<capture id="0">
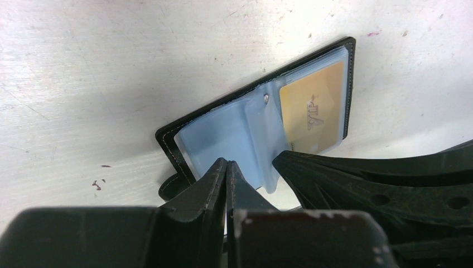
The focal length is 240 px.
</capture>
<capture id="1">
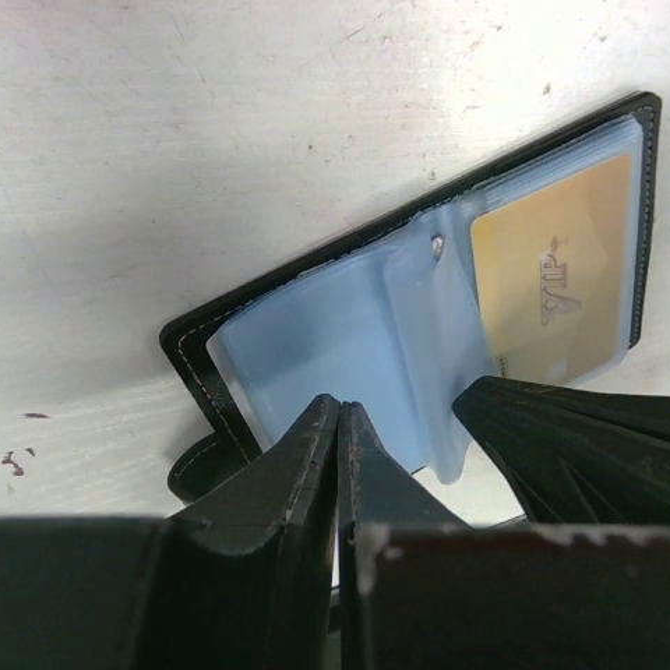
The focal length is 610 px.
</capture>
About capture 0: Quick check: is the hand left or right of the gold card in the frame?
left
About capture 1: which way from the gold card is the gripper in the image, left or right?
left
